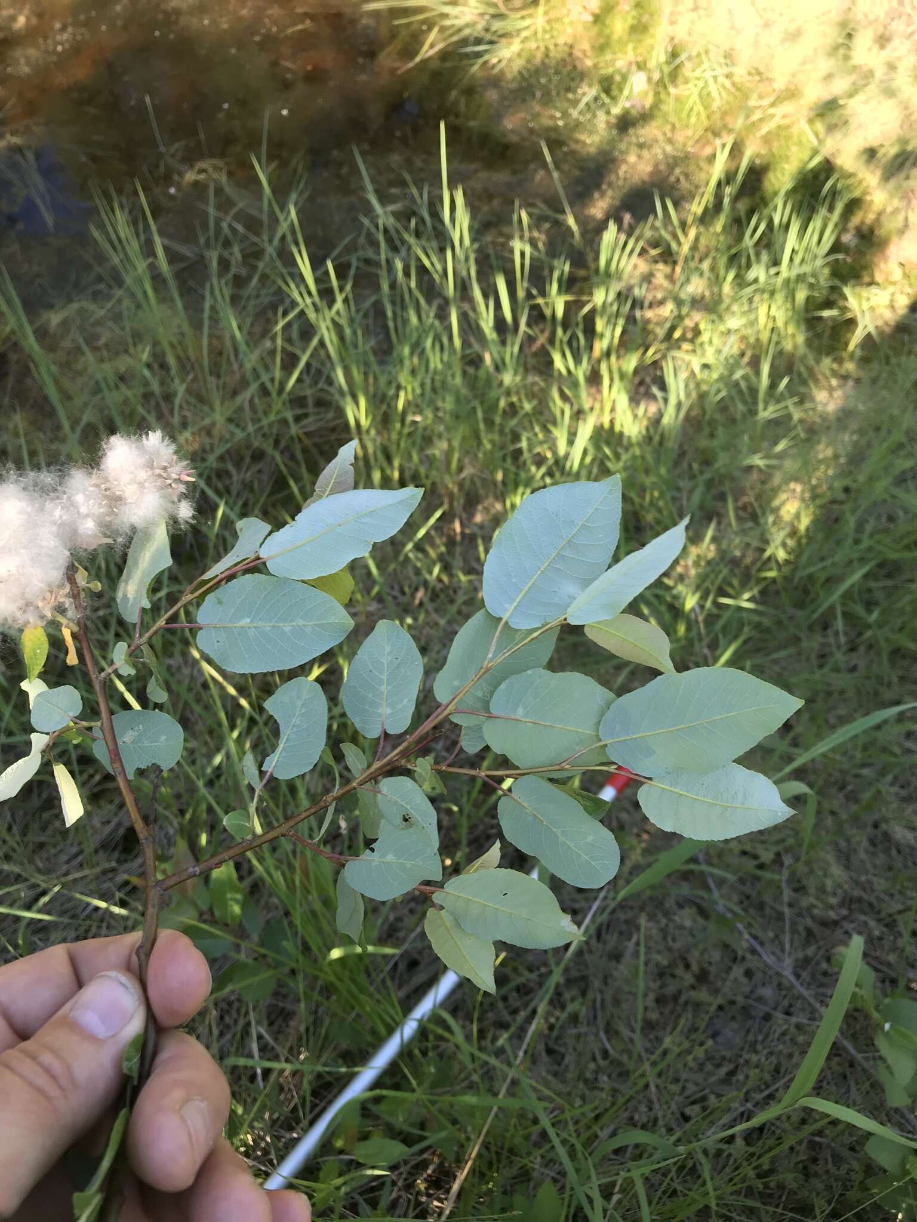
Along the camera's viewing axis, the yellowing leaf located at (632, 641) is 266 mm out.
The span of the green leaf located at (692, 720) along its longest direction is 55 mm.
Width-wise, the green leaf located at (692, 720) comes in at 27 mm.
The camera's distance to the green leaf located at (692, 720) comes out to 261 mm.
